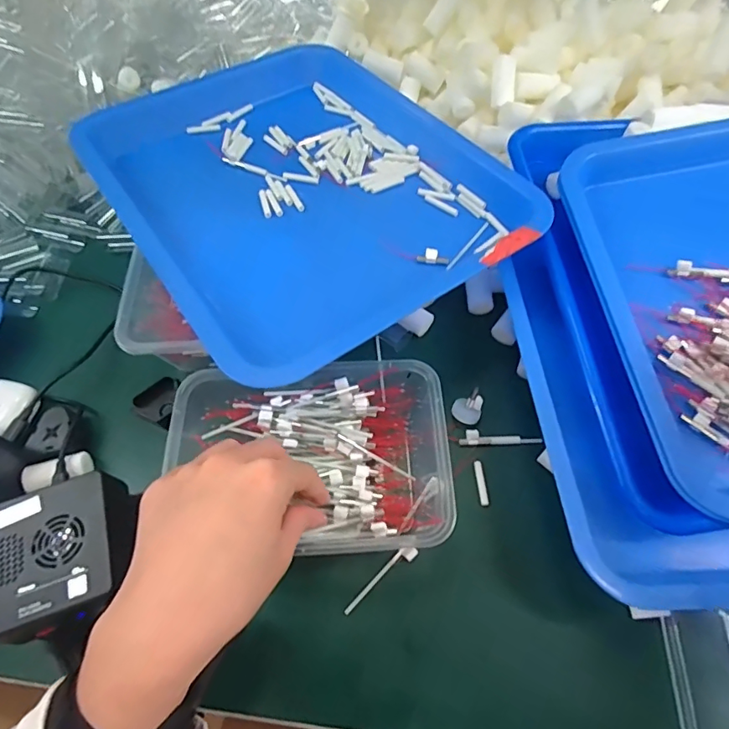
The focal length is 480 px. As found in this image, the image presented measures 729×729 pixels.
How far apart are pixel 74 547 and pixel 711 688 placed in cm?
37.4

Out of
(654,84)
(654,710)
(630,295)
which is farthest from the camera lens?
(654,84)

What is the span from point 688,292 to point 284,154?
13.34 inches

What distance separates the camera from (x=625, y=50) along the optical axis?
43.0 cm

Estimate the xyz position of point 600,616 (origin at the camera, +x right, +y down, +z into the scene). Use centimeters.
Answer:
(14.4, 15.4, 29.5)

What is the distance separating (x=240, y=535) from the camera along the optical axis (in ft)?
0.697

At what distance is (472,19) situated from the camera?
0.447 meters

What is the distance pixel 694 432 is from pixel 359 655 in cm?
24.9

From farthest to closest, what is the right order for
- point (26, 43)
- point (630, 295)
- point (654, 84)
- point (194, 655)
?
point (26, 43) > point (654, 84) > point (630, 295) > point (194, 655)

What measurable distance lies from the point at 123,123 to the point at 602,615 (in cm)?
52.2

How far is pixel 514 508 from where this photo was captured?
0.330m

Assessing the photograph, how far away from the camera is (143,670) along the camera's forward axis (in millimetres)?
194

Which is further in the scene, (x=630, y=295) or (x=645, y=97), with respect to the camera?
(x=645, y=97)

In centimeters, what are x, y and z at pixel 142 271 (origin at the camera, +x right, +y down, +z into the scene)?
(-16.8, -7.1, 36.6)

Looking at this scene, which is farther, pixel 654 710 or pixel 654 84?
pixel 654 84

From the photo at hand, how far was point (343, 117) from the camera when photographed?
45.5cm

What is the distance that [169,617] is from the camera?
0.199 metres

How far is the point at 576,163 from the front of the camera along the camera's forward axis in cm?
36.8

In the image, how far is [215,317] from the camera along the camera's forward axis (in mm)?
299

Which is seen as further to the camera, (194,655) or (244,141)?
(244,141)

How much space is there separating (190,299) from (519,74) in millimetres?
352

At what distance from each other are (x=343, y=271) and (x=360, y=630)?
0.779ft

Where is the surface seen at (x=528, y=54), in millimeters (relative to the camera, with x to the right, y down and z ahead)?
(147, -278, 431)
